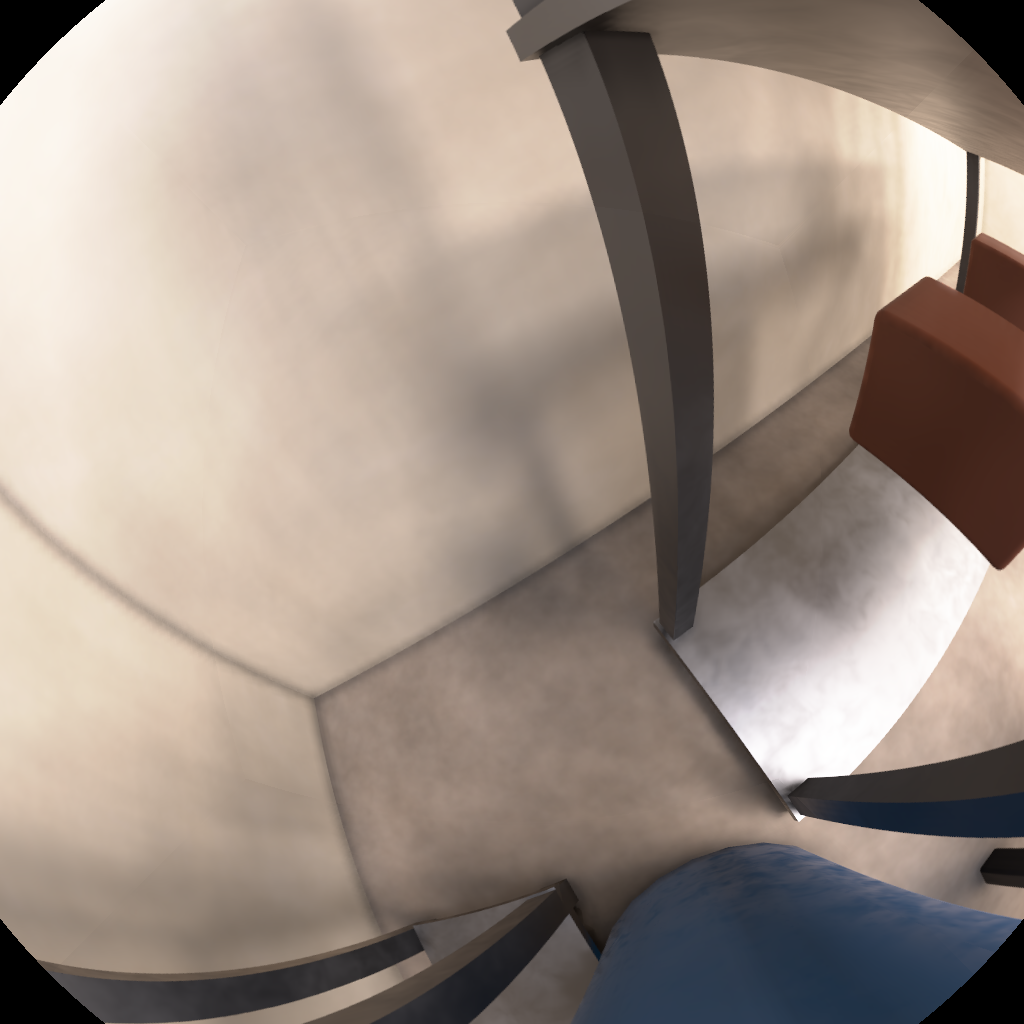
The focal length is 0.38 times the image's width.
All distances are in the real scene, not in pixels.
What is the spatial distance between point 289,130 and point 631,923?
104.4 cm

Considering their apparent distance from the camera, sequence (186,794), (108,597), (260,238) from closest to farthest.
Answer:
(260,238) < (186,794) < (108,597)

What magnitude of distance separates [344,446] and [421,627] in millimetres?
484

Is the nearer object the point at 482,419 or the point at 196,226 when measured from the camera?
the point at 196,226

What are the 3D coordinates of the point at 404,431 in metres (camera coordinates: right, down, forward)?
(-0.154, -0.115, 0.541)

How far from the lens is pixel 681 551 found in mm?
405

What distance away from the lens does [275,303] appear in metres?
0.356

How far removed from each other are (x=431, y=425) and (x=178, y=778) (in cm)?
71.6

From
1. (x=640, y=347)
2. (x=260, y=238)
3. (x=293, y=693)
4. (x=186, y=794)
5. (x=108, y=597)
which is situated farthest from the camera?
(x=293, y=693)

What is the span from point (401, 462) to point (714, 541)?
0.649 metres

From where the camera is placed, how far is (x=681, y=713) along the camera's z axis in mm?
592

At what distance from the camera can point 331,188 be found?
0.980 ft

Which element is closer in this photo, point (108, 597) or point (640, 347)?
point (640, 347)

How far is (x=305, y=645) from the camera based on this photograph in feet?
2.386

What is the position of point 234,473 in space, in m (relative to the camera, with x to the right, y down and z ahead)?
(-0.389, -0.054, 0.456)

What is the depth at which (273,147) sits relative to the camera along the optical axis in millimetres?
235

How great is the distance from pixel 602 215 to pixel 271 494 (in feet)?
1.764

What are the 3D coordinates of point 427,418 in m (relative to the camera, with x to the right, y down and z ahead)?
(-0.121, -0.134, 0.544)

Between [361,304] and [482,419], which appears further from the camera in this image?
[482,419]

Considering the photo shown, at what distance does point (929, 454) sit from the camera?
0.881 feet

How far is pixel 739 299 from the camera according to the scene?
2.050 feet

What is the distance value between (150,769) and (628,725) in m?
0.814

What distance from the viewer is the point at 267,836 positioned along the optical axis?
437 millimetres
